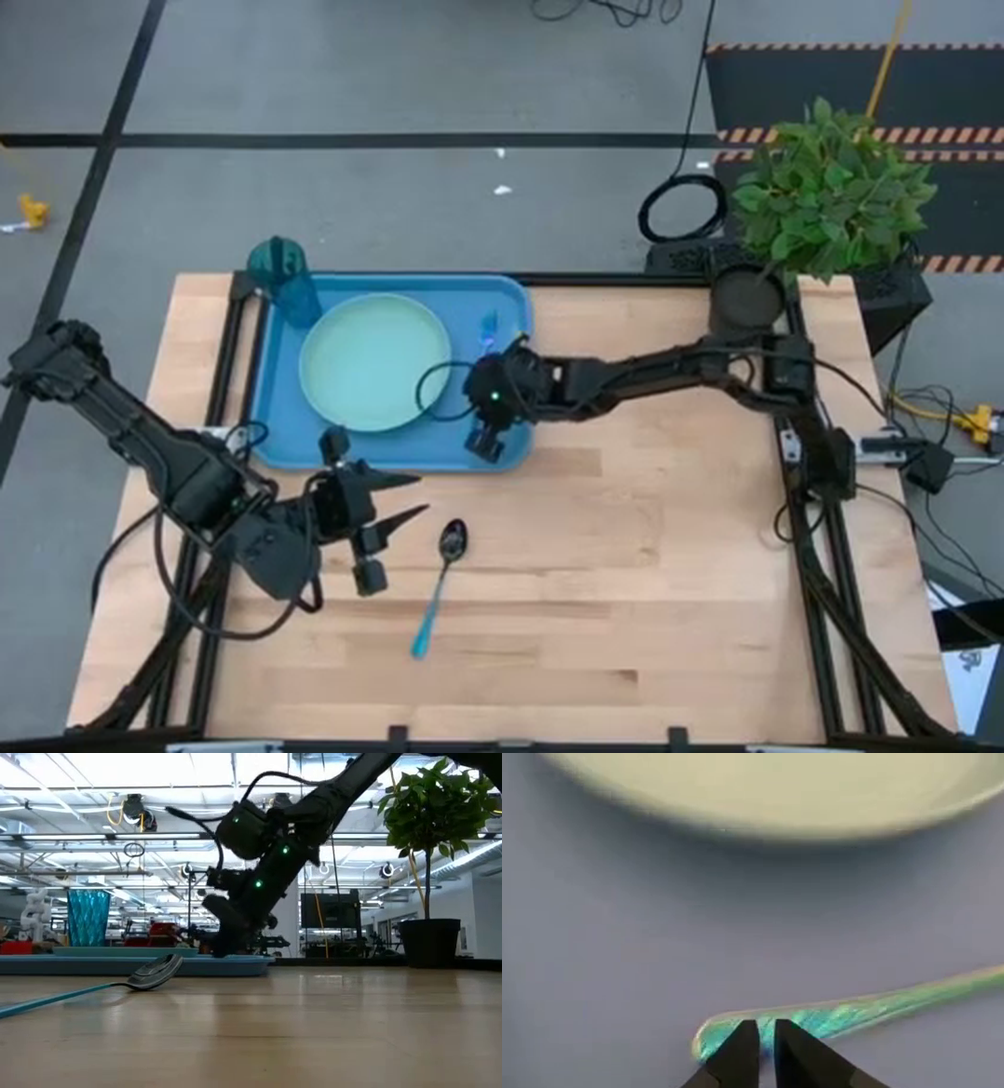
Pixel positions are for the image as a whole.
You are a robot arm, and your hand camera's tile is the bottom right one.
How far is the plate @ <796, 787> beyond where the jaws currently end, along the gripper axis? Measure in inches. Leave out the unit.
3.2
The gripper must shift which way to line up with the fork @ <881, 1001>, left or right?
right
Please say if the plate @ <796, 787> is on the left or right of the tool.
right
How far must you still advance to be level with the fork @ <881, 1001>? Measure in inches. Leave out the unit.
0.9
